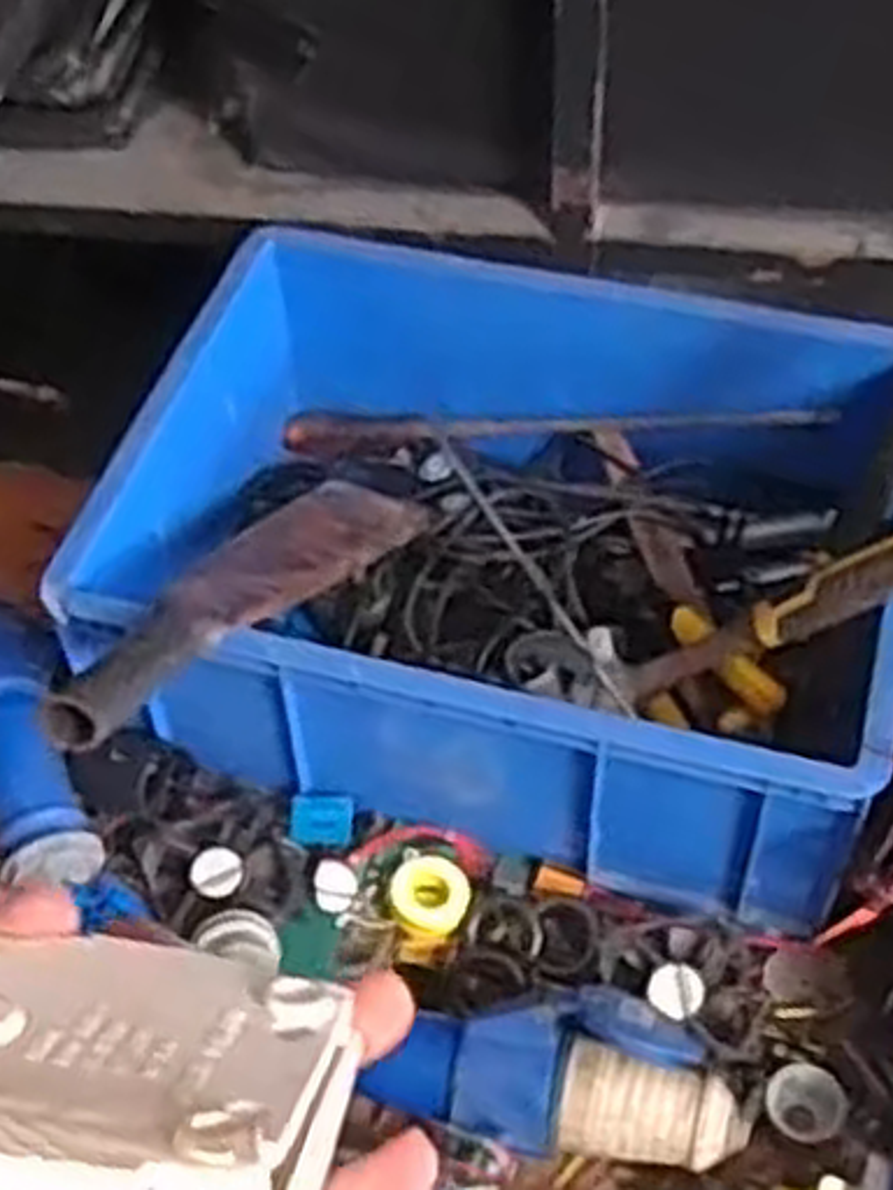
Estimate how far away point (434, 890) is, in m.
0.925
